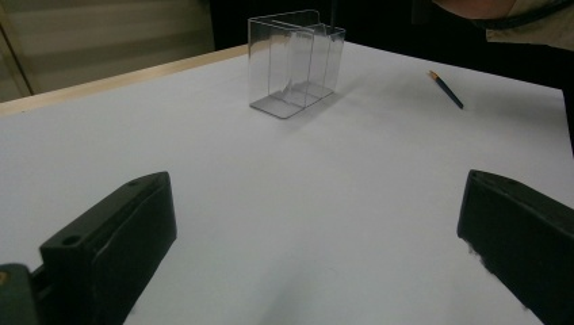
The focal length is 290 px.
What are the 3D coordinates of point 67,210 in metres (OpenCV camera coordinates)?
(-0.158, 0.034, 0.209)

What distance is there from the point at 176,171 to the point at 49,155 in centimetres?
11.7

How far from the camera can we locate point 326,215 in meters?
0.226

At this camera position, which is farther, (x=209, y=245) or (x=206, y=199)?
(x=206, y=199)

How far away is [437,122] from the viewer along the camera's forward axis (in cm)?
37.4

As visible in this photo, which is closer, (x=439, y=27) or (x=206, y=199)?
(x=206, y=199)

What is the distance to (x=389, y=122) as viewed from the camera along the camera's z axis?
1.195 ft

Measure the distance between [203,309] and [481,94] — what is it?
1.672ft

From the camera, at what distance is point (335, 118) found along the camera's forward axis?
0.361 metres

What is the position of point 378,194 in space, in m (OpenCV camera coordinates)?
(0.078, 0.027, 0.252)

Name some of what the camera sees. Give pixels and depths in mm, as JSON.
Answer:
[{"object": "box", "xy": [294, 64], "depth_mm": 315}]

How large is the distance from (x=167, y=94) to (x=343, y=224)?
0.288 metres

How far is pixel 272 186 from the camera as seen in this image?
250mm

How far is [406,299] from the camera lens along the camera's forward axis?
0.174 m

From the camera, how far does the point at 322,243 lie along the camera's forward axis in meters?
0.204

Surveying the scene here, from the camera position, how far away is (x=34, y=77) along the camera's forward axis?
119.1cm

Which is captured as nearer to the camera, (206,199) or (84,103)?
(206,199)

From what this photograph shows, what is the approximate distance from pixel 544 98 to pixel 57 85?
5.381 feet
